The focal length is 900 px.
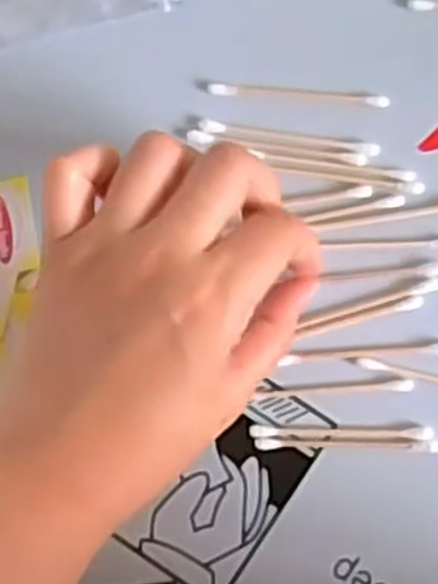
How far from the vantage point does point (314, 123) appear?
356mm

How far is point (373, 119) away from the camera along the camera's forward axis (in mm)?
352

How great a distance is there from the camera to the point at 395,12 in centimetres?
34.9

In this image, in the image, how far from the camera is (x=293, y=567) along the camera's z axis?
1.207 ft

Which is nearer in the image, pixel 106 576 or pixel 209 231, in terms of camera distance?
pixel 209 231

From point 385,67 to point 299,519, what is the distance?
0.184 meters

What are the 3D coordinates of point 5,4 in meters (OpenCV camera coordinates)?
(-0.088, -0.120, 0.373)

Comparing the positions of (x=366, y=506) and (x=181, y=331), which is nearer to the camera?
(x=181, y=331)

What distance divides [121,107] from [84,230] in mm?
87

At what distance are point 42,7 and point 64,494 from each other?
0.199m

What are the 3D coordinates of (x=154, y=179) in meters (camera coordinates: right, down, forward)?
(-0.021, -0.038, 0.301)

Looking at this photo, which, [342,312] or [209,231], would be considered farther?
[342,312]

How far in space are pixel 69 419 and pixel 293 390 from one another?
0.104 metres

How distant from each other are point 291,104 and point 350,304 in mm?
84

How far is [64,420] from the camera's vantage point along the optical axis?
0.295m

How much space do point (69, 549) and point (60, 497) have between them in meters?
0.017

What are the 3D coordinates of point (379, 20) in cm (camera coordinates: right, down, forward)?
(6.4, -10.9, 35.0)

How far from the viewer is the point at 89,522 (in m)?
0.296

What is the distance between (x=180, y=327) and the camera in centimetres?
28.6

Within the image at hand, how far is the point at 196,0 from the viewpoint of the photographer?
14.33 inches

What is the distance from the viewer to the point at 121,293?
0.959ft
